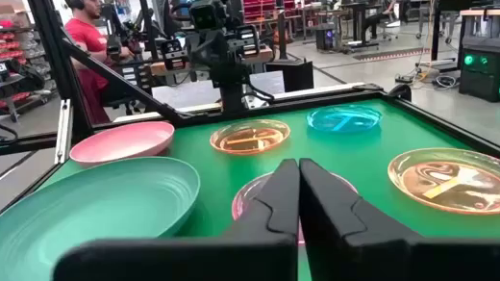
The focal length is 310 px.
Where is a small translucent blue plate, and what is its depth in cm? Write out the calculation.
Pixel: (348, 118)
Edges: (307, 118), (380, 118)
Size in pixels = 380 - 307 = 73 px
True size ≈ 15.2 cm
Distance = focal length · true size / size in pixels = 310 · 15.2 / 73 = 64.5 cm
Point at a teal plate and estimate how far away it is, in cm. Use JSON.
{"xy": [128, 198], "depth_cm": 47.6}
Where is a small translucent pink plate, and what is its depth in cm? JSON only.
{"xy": [246, 190], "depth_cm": 44.2}
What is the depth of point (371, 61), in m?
5.046
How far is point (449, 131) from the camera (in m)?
0.562
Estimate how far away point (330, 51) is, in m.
5.680
